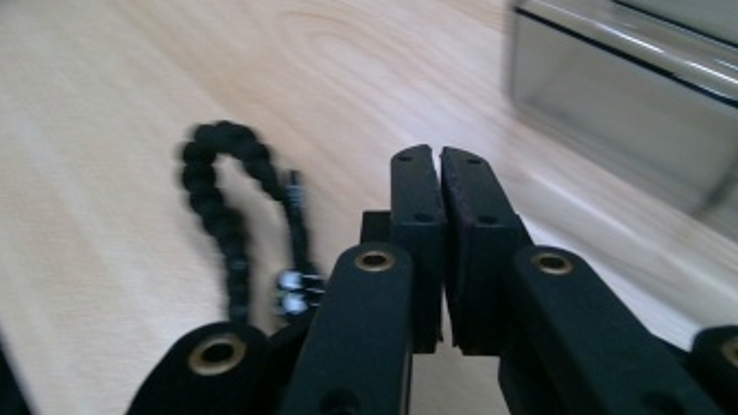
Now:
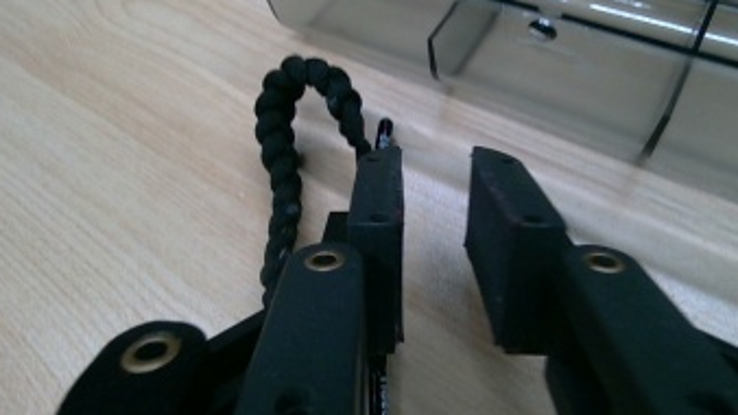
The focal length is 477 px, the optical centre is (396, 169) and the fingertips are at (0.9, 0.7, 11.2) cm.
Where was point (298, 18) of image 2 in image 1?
[521, 94]
